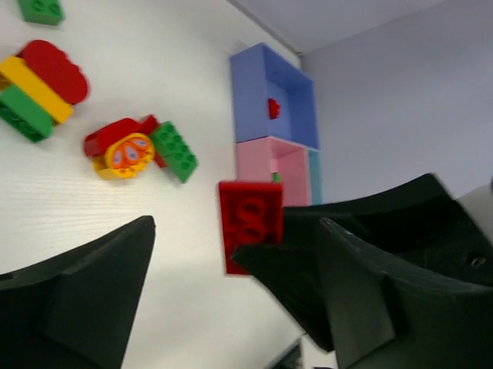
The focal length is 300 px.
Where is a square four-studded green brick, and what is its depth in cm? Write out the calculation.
Pixel: (170, 145)
Opposite edges: (158, 128), (190, 174)
Size in pixels = sqrt((190 - 158)**2 + (174 - 128)**2) = 56 px
Physical size ~ 7.3 cm
Depth = focal length * physical size / size in pixels = 300 * 7.3 / 56 = 39.1 cm
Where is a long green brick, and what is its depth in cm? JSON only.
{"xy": [19, 111], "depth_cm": 24.9}
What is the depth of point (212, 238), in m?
0.47
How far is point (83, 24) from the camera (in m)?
0.33
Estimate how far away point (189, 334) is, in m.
0.41
